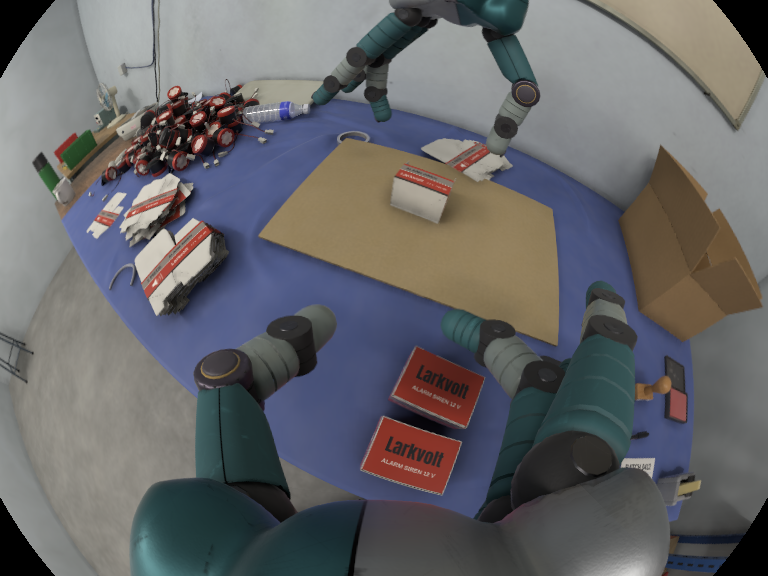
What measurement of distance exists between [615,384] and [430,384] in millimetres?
217

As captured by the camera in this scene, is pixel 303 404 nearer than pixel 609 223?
Yes

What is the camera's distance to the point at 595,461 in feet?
0.119

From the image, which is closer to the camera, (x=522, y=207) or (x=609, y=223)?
(x=522, y=207)

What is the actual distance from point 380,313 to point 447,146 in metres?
0.452

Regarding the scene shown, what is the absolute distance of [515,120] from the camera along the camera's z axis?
0.247m

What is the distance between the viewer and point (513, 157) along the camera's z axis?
1.974 feet

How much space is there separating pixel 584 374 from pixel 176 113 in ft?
3.410

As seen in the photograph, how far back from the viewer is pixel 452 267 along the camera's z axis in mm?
384

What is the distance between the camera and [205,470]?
0.062 metres

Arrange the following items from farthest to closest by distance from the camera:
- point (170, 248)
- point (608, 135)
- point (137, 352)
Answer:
point (137, 352) → point (608, 135) → point (170, 248)

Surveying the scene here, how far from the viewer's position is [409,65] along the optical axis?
21.59 inches

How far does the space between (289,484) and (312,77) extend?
1.472 metres

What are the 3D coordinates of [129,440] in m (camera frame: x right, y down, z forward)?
(-1.257, 0.753, 0.699)

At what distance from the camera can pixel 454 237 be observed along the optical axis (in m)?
0.414

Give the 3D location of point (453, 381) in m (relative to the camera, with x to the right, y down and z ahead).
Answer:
(0.074, 0.100, 0.263)

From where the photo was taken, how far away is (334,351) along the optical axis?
0.318 meters

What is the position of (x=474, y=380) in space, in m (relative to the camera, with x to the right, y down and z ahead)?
(0.099, 0.101, 0.265)

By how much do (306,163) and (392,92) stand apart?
396 mm

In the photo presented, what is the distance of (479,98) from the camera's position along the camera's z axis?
0.558 m

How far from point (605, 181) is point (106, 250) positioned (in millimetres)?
1345

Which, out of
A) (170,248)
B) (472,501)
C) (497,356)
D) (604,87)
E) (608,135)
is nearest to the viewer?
(497,356)
